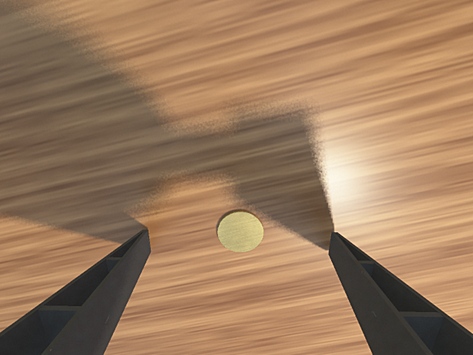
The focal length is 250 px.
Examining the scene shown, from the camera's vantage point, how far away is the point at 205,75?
0.107 metres

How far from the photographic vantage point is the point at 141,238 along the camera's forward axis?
12.3 cm

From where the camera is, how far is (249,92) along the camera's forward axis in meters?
0.110

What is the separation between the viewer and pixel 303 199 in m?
0.127

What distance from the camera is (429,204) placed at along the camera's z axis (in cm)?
12.7

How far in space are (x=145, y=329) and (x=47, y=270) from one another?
67mm

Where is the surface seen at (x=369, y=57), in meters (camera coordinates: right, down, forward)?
(0.055, -0.049, 0.105)

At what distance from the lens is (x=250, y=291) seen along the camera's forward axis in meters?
0.147

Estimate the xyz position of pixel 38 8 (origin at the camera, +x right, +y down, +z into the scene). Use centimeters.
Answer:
(-7.7, -6.6, 9.9)

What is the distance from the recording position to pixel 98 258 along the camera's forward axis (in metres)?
0.140

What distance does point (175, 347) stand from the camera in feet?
0.535

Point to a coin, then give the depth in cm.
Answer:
(240, 230), 13.1 cm
